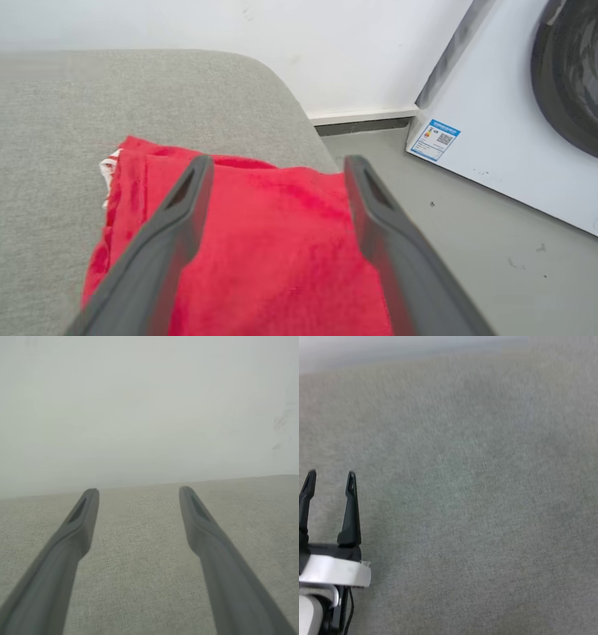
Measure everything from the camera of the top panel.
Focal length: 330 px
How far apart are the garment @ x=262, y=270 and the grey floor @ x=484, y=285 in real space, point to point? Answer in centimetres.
Straight line: 83.1 centimetres.

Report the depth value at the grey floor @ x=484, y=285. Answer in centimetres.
Maybe 82.8 centimetres.

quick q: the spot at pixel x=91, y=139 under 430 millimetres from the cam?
Yes

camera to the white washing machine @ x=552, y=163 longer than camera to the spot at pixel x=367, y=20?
Yes

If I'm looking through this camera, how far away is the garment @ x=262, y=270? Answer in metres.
0.176 metres or so.

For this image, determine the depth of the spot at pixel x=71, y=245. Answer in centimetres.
Roughly 19.0 centimetres.

